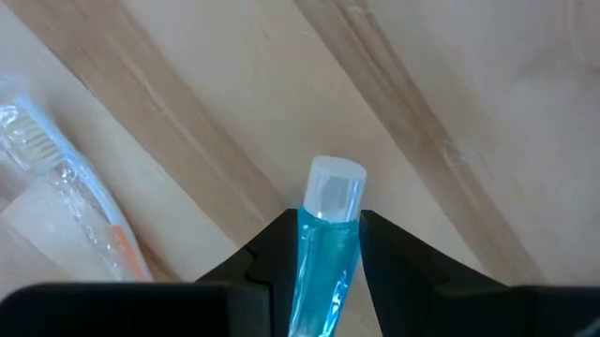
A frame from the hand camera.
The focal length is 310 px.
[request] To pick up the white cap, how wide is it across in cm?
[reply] About 2.3 cm.
